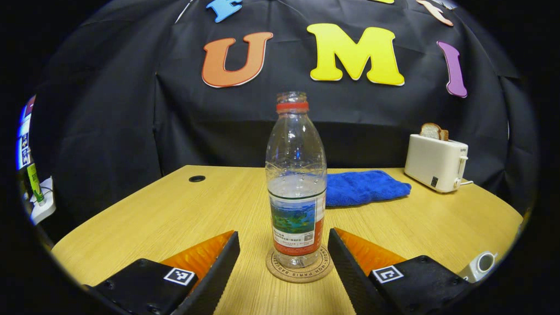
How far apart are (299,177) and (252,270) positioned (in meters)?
0.15

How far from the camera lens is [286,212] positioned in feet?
0.45

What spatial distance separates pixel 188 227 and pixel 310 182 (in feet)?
0.77

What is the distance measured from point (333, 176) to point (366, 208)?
16.0cm

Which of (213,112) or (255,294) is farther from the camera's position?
(213,112)

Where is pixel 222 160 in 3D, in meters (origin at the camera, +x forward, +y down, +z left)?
(0.604, 0.012, 0.207)

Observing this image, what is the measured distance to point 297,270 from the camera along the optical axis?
0.522ft

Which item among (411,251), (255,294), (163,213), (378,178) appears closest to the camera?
(255,294)

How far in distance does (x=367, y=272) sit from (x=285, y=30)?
68.9cm

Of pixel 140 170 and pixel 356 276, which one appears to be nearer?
pixel 356 276

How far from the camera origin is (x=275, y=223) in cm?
14.9

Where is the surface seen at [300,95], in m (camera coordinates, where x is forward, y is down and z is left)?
(0.143, -0.061, -0.017)

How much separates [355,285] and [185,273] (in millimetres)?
97

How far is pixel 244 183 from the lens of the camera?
449mm

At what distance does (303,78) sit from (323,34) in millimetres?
208

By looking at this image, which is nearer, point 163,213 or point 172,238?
point 172,238

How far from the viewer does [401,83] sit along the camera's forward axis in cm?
44.5

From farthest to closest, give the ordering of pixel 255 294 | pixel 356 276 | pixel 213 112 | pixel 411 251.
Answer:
pixel 213 112 → pixel 411 251 → pixel 255 294 → pixel 356 276

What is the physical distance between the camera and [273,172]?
5.58 inches

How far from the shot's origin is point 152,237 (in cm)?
20.0

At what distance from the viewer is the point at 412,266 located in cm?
5.6

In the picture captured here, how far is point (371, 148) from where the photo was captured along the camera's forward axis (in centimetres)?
52.1

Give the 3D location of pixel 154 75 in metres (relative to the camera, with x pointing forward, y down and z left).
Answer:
(0.552, -0.423, 0.564)
